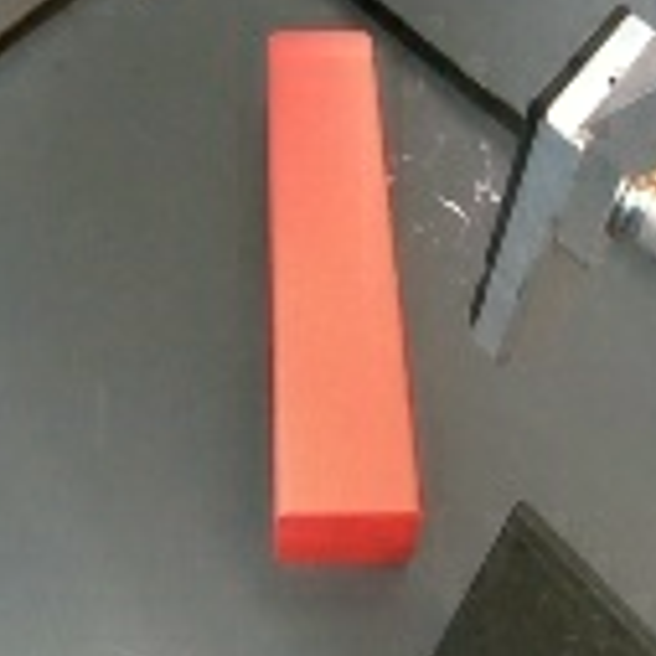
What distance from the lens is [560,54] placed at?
31.2 cm

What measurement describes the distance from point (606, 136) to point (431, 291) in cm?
18.6

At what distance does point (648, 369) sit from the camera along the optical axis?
283 mm

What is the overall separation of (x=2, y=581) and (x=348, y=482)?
104mm

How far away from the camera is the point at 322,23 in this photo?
0.351 metres

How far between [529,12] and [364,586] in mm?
180

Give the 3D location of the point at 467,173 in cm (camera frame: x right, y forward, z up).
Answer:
(5.4, 31.7, 4.5)

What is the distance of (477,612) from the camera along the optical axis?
0.222 m

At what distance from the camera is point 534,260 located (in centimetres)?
12.2

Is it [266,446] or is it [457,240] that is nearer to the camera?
[266,446]

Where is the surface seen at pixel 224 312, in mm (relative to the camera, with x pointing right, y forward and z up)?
(-36, 281, 4)

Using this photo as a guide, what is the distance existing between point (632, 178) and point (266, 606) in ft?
0.529

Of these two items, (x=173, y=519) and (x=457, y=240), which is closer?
(x=173, y=519)

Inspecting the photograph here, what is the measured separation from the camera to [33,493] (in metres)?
0.246

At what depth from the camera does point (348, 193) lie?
0.275 m

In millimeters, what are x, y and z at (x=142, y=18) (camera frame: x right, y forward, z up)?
(-82, 345, 102)

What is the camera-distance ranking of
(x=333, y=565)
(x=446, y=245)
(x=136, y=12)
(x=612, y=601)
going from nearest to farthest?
(x=612, y=601)
(x=333, y=565)
(x=446, y=245)
(x=136, y=12)

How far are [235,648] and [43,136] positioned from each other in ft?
0.561

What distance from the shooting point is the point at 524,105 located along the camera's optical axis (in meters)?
0.320

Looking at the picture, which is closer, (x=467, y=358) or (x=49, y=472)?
(x=49, y=472)

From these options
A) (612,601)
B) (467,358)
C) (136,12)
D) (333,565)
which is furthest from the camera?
(136,12)

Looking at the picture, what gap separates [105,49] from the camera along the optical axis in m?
0.335

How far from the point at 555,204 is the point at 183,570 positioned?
0.161m
